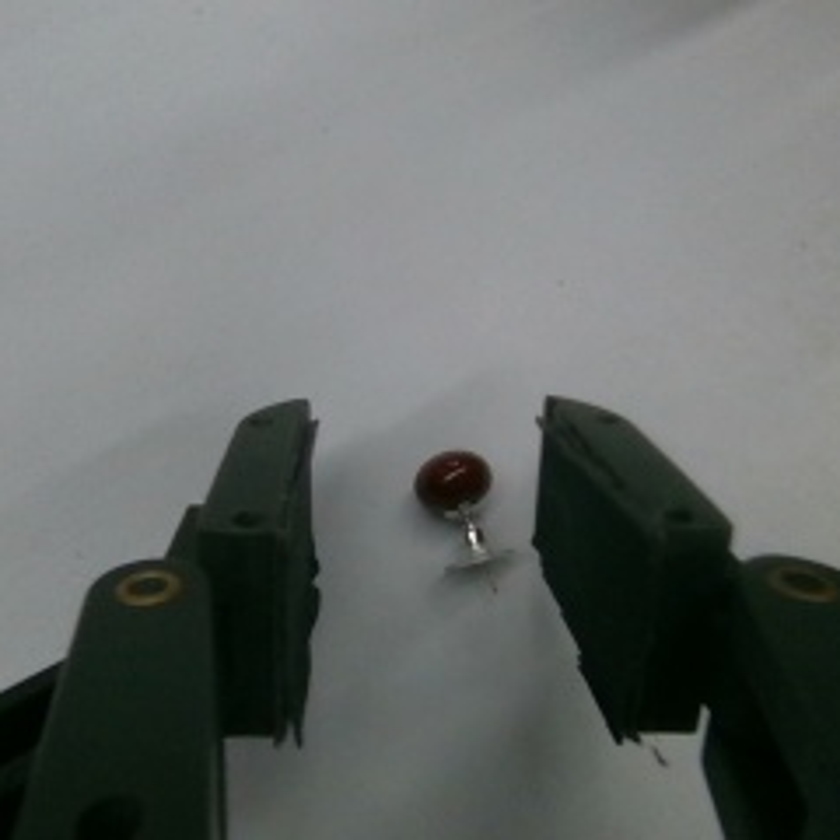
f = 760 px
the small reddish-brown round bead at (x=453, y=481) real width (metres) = 0.011
